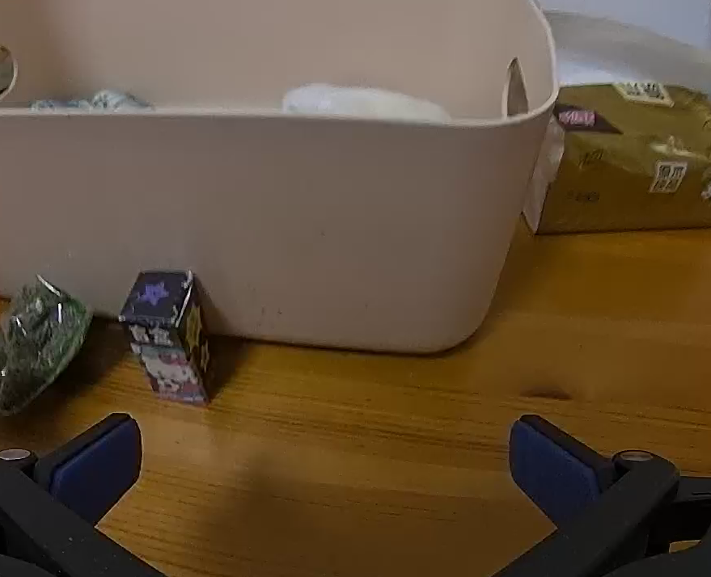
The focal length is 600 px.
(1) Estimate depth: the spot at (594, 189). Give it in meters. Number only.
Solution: 0.290
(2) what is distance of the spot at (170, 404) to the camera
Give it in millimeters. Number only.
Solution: 233
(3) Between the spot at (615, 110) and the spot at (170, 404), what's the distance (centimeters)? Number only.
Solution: 25.6
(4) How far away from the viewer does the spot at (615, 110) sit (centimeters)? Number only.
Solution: 28.4
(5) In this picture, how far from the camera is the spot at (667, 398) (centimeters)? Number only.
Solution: 24.1
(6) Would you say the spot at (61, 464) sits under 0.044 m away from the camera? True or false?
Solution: False
